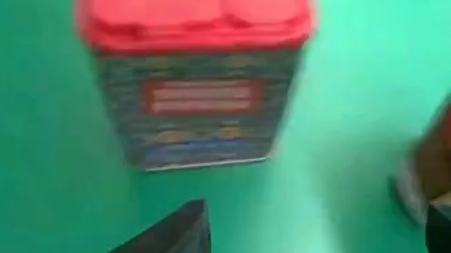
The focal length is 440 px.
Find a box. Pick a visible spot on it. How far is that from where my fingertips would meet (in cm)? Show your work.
Where the fingertips would meet: at (327, 220), depth ~ 10.9 cm
Box: at (196, 7), depth ~ 11.7 cm
Ahead = object depth - fingertip depth = 11.7 - 10.9 = 0.8 cm
Right of the fingertips ~ -3.4 cm
Down from the fingertips ~ -5.5 cm
Distance = sqrt(ahead**2 + right**2 + down**2) = sqrt(0.8**2 + (-3.4)**2 + (-5.5)**2) = 6.5 cm
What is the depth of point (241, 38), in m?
0.117
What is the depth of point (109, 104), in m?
0.133
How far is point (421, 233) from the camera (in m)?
0.184
